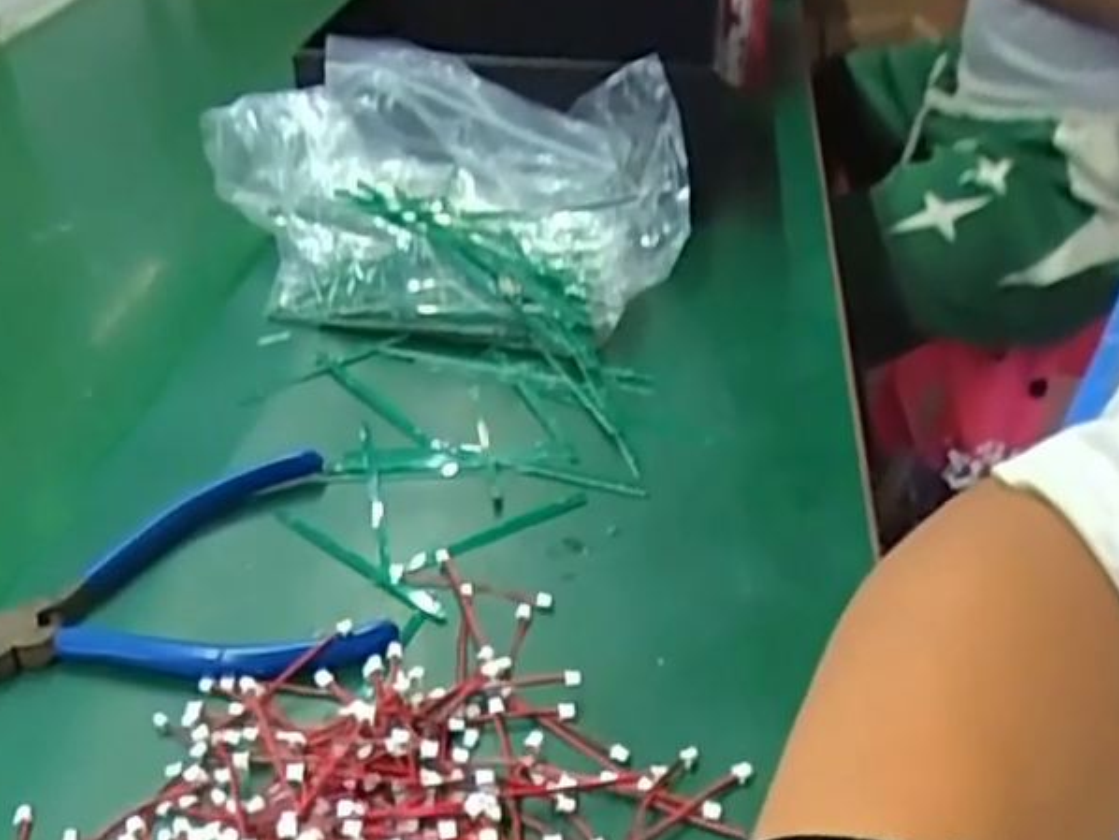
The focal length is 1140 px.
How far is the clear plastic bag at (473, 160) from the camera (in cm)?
54.8
